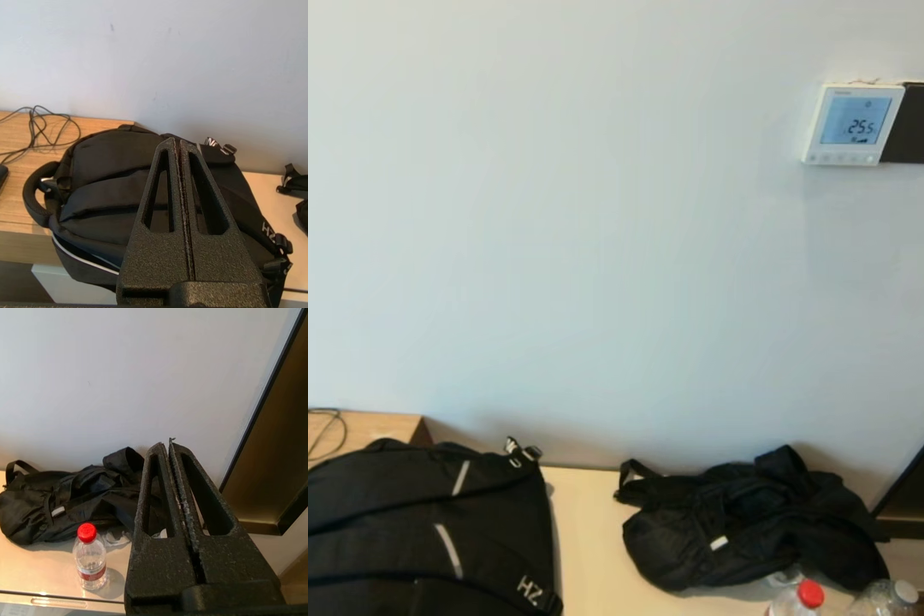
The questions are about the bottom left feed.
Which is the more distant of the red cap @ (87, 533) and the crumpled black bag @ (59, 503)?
the crumpled black bag
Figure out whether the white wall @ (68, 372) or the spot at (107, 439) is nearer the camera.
the white wall @ (68, 372)
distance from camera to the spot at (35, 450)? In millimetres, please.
roughly 813 millimetres
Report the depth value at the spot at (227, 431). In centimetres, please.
roughly 77.0 centimetres
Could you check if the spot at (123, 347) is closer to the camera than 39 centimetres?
no
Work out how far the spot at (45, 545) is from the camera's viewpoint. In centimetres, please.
roughly 69.9 centimetres
